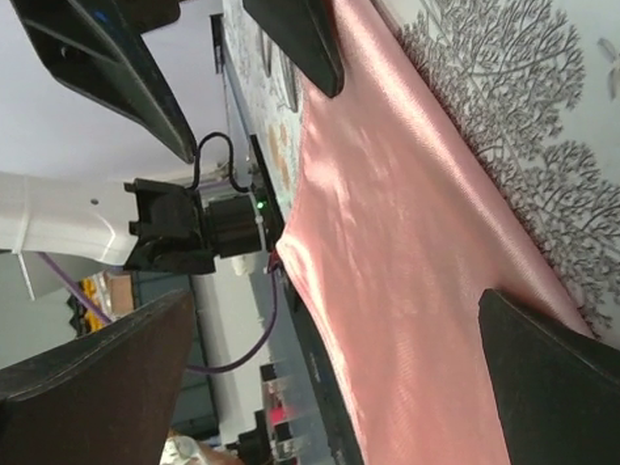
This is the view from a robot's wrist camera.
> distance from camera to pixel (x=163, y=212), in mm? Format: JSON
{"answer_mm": 487}
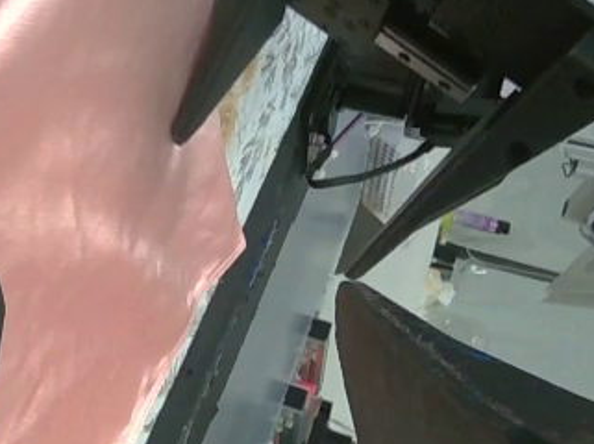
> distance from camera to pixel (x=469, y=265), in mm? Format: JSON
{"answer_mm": 3154}
